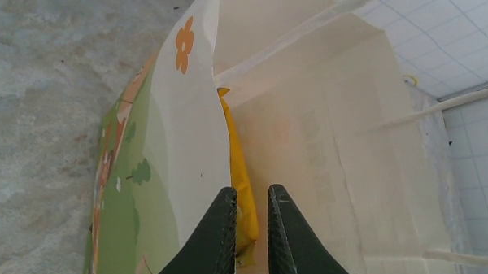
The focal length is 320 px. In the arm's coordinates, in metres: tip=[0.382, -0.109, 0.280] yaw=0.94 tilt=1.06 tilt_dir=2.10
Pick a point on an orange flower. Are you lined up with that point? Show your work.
Orange flower: pixel (185, 34)
Where the gripper would land, going straight down: (182, 214)
Gap right in the image ≈ -0.011 m
Gap up in the image ≈ 0.078 m
Image right, in the arm's axes = (cos(yaw), sin(yaw)) = (cos(0.94), sin(0.94)) = (0.590, 0.808)
Image up, in the arm's axes = (-sin(yaw), cos(yaw)) = (-0.808, 0.590)
Move = gap right × image right + gap up × image up = -0.011 × (0.590, 0.808) + 0.078 × (-0.808, 0.590) = (-0.070, 0.037) m
Goal = tip + move = (0.382, -0.109) + (-0.070, 0.037) = (0.312, -0.072) m
Length of the move = √((-0.070)² + 0.037²) = 0.079 m
Lined up (within 0.02 m)? 0.079 ≥ 0.02, so no
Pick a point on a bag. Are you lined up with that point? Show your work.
Bag: pixel (317, 99)
Where the gripper would land, going straight down: (182, 214)
Gap right in the image ≈ 0.110 m
Gap up in the image ≈ 0.087 m
Image right, in the arm's axes = (cos(yaw), sin(yaw)) = (cos(0.94), sin(0.94)) = (0.590, 0.808)
Image up, in the arm's axes = (-sin(yaw), cos(yaw)) = (-0.808, 0.590)
Move = gap right × image right + gap up × image up = 0.110 × (0.590, 0.808) + 0.087 × (-0.808, 0.590) = (-0.005, 0.140) m
Goal = tip + move = (0.382, -0.109) + (-0.005, 0.140) = (0.377, 0.031) m
Length of the move = √((-0.005)² + 0.140²) = 0.140 m
Lined up (within 0.02 m)? 0.140 ≥ 0.02, so no
